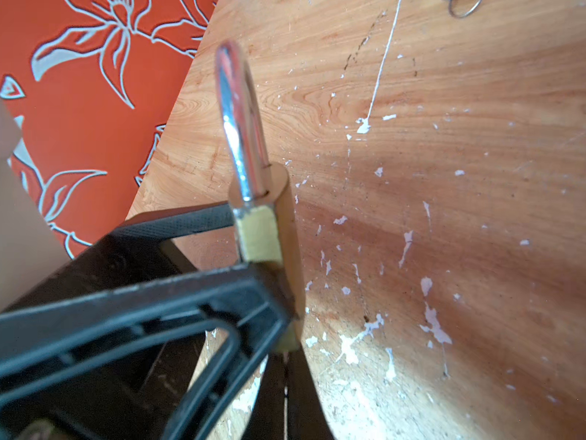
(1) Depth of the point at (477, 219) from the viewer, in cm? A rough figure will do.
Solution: 14 centimeters
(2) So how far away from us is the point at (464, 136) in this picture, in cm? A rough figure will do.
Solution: 15 centimeters
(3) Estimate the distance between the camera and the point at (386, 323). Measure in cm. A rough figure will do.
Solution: 16 centimeters
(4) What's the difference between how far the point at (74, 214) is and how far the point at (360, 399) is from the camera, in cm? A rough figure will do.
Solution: 42 centimeters
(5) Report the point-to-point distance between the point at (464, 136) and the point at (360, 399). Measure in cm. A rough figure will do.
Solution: 16 centimeters
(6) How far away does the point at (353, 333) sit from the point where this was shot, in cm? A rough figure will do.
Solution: 17 centimeters
